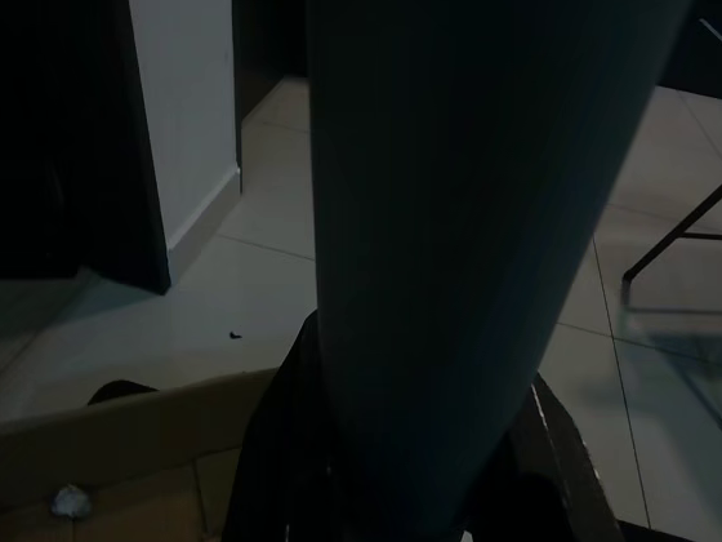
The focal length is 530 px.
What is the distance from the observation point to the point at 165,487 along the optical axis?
0.740m

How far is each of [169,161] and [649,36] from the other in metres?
0.937

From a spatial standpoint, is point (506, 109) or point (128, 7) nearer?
point (506, 109)

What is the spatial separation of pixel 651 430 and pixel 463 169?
1.061m

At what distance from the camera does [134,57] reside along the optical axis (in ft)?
2.407

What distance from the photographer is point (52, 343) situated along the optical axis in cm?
88.5

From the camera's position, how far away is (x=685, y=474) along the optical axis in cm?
87.6

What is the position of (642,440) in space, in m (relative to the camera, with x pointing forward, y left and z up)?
(0.911, -0.493, -0.297)

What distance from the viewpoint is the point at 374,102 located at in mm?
47

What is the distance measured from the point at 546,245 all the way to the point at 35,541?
2.698 ft

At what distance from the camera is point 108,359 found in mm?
878

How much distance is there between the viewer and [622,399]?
97.3cm

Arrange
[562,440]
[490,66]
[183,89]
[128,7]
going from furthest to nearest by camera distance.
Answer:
[183,89]
[128,7]
[562,440]
[490,66]

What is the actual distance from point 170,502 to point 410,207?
31.27 inches

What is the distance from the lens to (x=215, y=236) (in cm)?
115.0

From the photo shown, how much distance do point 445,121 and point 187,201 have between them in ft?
3.353

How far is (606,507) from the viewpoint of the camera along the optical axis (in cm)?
6.3

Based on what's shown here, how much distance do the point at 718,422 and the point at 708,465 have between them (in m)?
0.108

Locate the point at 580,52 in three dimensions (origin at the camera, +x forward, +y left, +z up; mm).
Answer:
(42, -18, 18)

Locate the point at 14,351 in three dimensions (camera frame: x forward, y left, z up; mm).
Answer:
(868, 570, -133)

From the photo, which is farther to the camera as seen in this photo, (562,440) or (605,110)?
(562,440)

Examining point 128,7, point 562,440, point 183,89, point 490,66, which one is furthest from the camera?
point 183,89

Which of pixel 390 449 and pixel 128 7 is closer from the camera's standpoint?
pixel 390 449
